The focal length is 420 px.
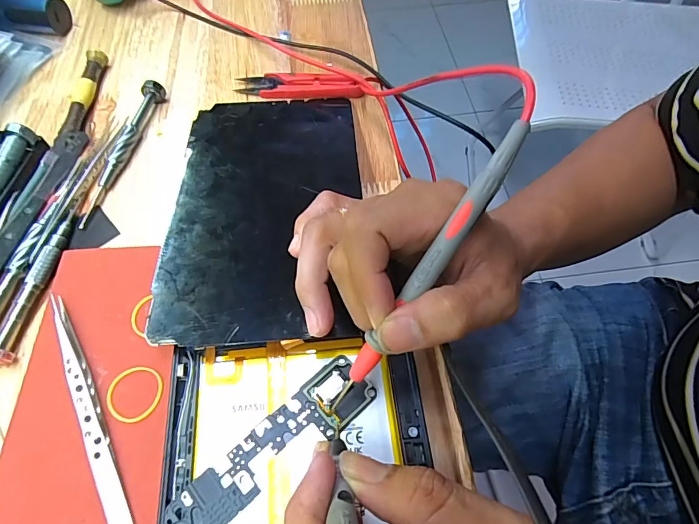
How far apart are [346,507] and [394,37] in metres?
1.699

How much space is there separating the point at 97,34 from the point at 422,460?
0.439 metres

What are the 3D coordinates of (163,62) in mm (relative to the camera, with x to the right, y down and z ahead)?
(-162, -173, 359)

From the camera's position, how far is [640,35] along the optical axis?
0.871 meters

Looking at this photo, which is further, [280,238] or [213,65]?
[213,65]

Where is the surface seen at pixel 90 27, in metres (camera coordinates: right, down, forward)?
(-0.240, -0.216, 0.381)

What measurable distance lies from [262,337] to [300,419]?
0.043 metres

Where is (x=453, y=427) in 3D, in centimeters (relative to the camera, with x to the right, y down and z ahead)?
(5.3, 8.5, 21.4)

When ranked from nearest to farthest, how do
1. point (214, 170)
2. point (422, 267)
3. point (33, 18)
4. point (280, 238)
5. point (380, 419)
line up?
point (422, 267)
point (380, 419)
point (280, 238)
point (214, 170)
point (33, 18)

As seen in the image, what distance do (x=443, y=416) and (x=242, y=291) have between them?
0.408 feet

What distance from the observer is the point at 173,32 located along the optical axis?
37.6cm

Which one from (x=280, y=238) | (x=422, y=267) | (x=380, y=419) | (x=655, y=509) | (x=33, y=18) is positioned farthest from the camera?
(x=33, y=18)

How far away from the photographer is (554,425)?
1.180 feet

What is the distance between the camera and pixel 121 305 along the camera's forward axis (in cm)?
23.8

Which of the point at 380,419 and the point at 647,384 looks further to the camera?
the point at 647,384

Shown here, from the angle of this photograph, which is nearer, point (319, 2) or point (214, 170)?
point (214, 170)

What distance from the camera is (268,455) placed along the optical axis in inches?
7.68

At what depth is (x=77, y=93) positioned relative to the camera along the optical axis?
1.080ft

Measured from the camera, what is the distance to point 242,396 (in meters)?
0.208

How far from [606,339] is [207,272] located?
334 millimetres

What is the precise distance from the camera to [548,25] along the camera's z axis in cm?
86.5

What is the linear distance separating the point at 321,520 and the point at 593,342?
12.67 inches

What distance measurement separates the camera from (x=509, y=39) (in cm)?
165.2
